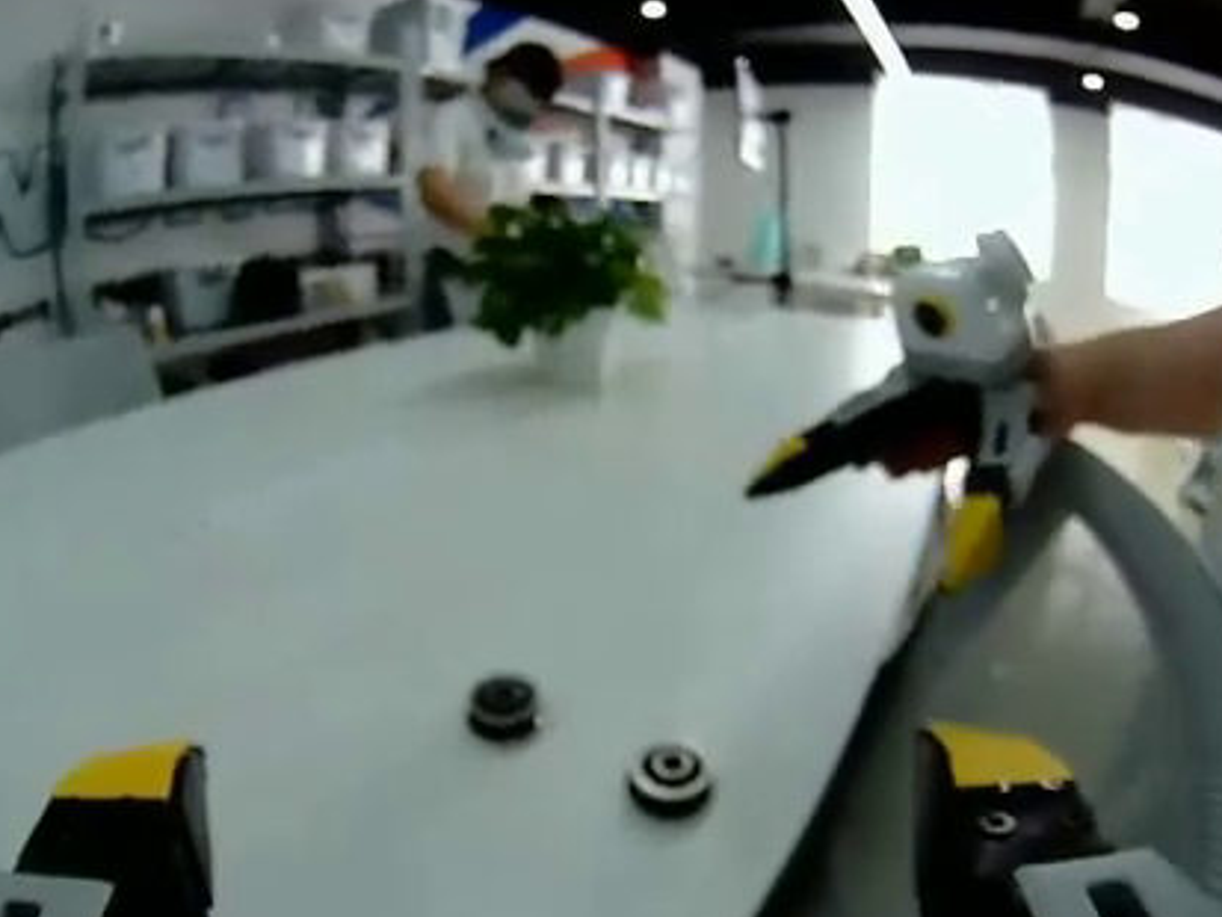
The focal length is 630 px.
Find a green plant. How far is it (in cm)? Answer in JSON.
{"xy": [545, 267], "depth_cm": 93.1}
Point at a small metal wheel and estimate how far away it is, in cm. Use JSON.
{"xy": [670, 785], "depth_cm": 27.2}
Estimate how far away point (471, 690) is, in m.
0.339
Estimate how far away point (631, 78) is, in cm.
373.4
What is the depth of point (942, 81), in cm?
368.3
